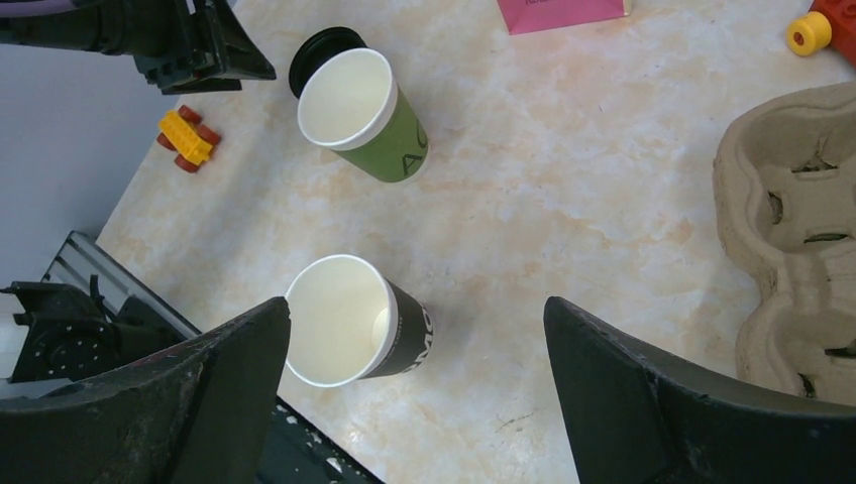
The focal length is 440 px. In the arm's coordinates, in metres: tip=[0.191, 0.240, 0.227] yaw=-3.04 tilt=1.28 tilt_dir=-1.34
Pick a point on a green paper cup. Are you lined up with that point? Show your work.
Green paper cup: at (382, 151)
Where the gripper would land if it went straight down: (535, 369)
Offset right in the image: about -0.095 m
Offset up in the image: about 0.172 m
Image right, in the arm's axes = (cos(yaw), sin(yaw)) = (cos(-3.04), sin(-3.04)) = (-0.995, -0.101)
Image up, in the arm's axes = (-sin(yaw), cos(yaw)) = (0.101, -0.995)
Move = offset right * image right + offset up * image up = -0.095 * (-0.995, -0.101) + 0.172 * (0.101, -0.995) = (0.112, -0.162) m
Target = tip + move = (0.191, 0.240) + (0.112, -0.162) = (0.303, 0.078) m
Distance to move = sqrt(0.112^2 + (-0.162)^2) = 0.197 m
Lined up (within 0.02 m)? 0.197 >= 0.02, so no
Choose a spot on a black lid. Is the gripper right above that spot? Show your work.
Black lid: at (337, 39)
Where the gripper would land if it went straight down: (535, 369)
Offset right in the image: about -0.164 m
Offset up in the image: about 0.340 m
Image right, in the arm's axes = (cos(yaw), sin(yaw)) = (cos(-3.04), sin(-3.04)) = (-0.995, -0.101)
Image up, in the arm's axes = (-sin(yaw), cos(yaw)) = (0.101, -0.995)
Move = offset right * image right + offset up * image up = -0.164 * (-0.995, -0.101) + 0.340 * (0.101, -0.995) = (0.198, -0.322) m
Target = tip + move = (0.191, 0.240) + (0.198, -0.322) = (0.389, -0.082) m
Distance to move = sqrt(0.198^2 + (-0.322)^2) = 0.378 m
Lined up (within 0.02 m)? 0.378 >= 0.02, so no
